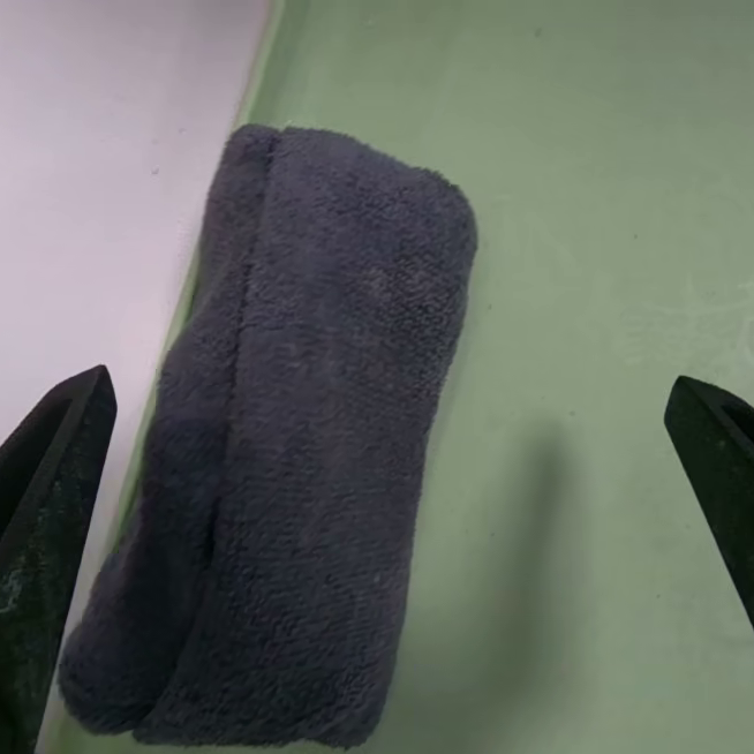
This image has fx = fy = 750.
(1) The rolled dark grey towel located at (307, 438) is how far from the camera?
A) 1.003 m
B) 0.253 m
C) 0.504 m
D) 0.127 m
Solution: D
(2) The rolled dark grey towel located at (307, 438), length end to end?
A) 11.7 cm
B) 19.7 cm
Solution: A
